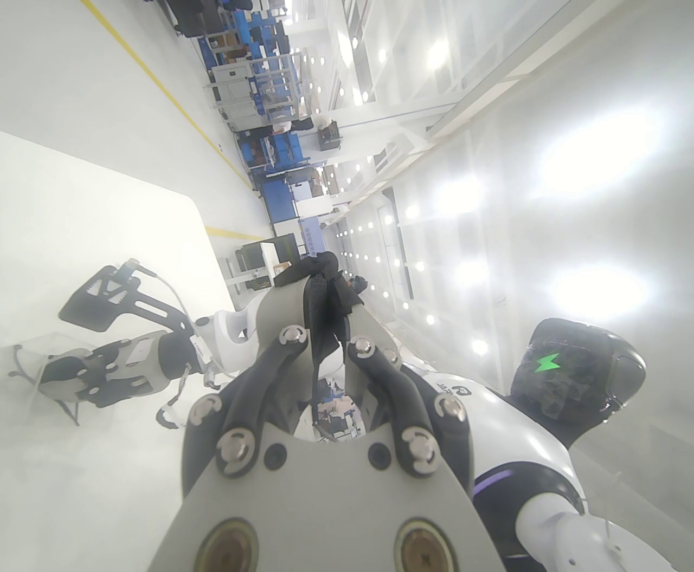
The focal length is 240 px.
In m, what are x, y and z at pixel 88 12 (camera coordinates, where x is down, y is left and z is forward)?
(-1.884, 1.698, 1.672)

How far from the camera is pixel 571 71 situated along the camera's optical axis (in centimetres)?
273.9

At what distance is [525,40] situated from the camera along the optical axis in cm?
297.7

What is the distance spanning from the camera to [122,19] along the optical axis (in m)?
2.059

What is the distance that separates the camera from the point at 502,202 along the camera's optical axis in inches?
145.24

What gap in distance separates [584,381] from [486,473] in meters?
0.284

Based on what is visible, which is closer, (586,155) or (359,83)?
(586,155)

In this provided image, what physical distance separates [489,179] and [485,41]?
180.8 centimetres

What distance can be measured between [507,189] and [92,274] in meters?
4.578

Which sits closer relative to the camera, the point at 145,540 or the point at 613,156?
the point at 145,540

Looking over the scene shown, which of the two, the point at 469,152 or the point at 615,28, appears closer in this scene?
the point at 615,28

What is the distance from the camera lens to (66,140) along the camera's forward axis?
4.061 ft

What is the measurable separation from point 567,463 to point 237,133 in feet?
20.965

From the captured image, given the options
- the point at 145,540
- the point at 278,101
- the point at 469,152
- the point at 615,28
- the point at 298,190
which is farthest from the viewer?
the point at 298,190

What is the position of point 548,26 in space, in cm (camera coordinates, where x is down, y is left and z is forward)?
(-285.2, -238.2, 267.6)

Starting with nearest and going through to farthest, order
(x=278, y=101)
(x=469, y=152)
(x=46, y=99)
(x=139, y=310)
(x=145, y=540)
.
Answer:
(x=139, y=310) → (x=145, y=540) → (x=46, y=99) → (x=469, y=152) → (x=278, y=101)

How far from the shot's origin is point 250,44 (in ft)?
13.285

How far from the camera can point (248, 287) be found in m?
3.255

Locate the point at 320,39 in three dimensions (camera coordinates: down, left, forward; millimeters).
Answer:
(-4878, 262, 4813)

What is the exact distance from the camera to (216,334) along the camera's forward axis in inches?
11.21

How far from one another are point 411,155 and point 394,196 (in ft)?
3.609

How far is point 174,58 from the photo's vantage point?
9.977 feet

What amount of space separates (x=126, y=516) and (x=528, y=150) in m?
4.621
